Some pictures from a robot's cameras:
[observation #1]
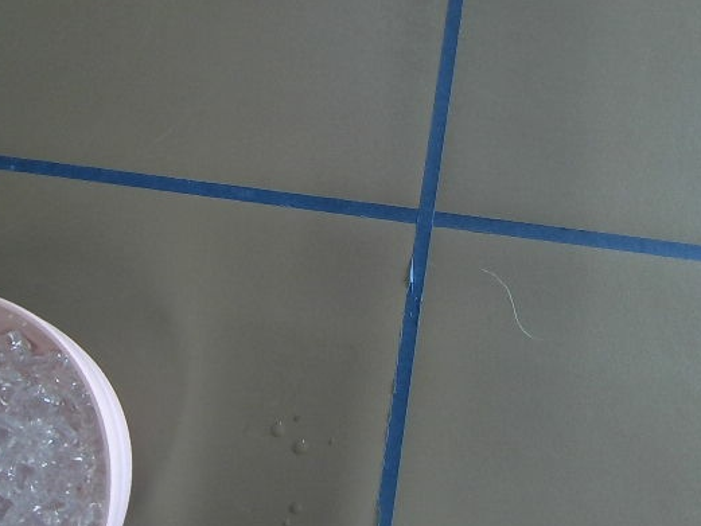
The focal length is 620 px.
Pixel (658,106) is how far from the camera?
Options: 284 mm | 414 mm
414 mm

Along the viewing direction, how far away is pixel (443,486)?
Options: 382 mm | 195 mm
382 mm

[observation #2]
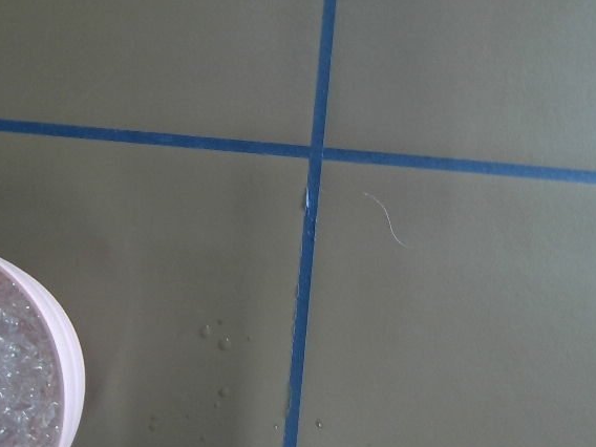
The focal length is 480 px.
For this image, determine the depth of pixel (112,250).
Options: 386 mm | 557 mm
386 mm

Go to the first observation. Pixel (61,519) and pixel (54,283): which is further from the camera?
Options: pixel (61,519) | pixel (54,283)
pixel (54,283)

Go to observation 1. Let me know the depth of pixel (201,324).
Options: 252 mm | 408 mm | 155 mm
408 mm

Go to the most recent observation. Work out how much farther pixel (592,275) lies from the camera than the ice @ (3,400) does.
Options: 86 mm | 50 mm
50 mm

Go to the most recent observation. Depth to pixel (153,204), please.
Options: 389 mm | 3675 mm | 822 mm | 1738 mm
389 mm

